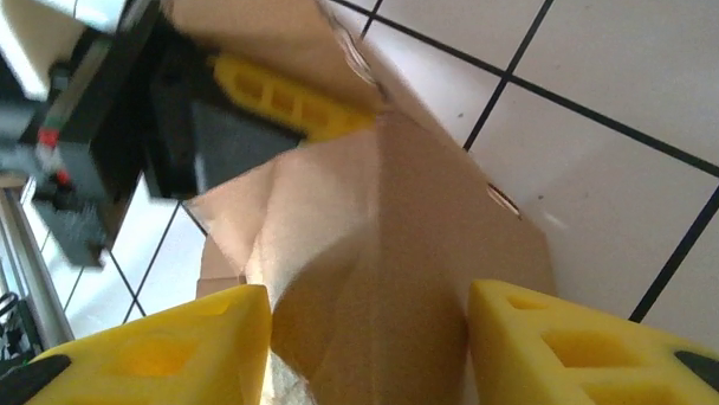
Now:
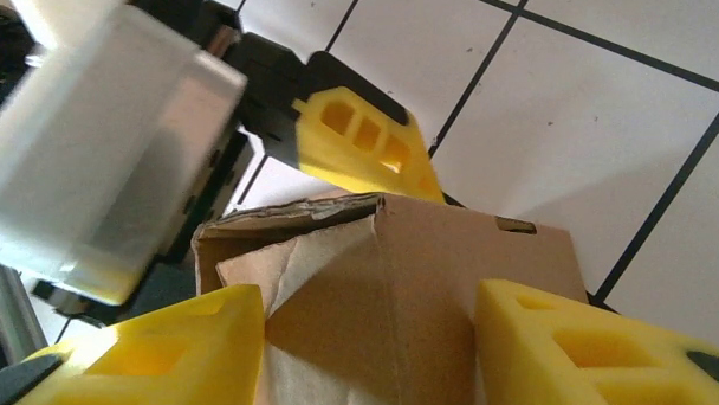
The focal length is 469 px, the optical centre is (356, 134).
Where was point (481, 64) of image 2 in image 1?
[473, 130]
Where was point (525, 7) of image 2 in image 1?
[514, 73]
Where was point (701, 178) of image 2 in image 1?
[692, 263]
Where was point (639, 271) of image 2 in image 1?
hidden
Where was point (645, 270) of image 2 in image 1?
hidden
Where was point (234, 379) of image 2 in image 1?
on the gripper
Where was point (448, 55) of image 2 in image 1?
[441, 119]
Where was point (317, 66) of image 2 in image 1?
moved
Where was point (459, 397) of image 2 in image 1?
on the gripper
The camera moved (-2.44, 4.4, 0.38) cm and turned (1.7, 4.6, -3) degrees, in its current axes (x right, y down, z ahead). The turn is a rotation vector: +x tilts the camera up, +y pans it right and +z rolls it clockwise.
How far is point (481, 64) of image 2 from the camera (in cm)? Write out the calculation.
Same point in image 1: (473, 130)
Lens distortion: small
Corrected for the turn = (473, 130) rotated by (-1.7, -4.6, 3) degrees = (433, 149)
Shift in y = 149 - 64 = 85 px
Pixels from centre = 149 - 134 = 15 px
Depth = (focal length × move down - pixels from centre × move ahead) / shift = (469 × 4.4 - 15 × 0.38) / 85 = (2063.6 - 5.7) / 85 = 2057.9 / 85 = 24.2 cm
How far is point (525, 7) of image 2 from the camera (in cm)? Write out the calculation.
Same point in image 1: (514, 73)
Lens distortion: small
Corrected for the turn = (514, 73) rotated by (-1.7, -4.6, 3) degrees = (475, 96)
Shift in y = 96 - 7 = 89 px
Pixels from centre = 96 - 134 = -38 px
Depth = (focal length × move down - pixels from centre × move ahead) / shift = (469 × 4.4 - (-38) × 0.38) / 89 = (2063.6 - (-14.44)) / 89 = 2078.04 / 89 = 23.3 cm
